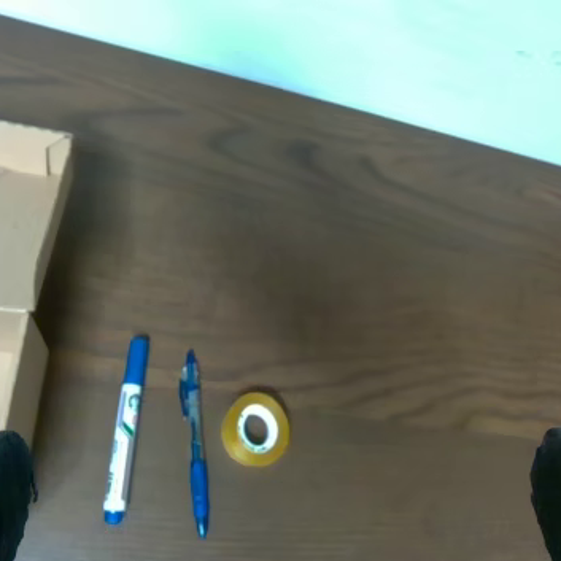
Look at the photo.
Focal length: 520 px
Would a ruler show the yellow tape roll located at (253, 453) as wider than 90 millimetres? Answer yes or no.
no

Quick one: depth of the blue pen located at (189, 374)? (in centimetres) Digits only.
43.5

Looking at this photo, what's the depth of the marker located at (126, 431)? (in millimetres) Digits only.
397

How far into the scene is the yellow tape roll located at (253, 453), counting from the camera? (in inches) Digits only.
16.3

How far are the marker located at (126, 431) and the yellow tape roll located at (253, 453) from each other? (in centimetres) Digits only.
10.1

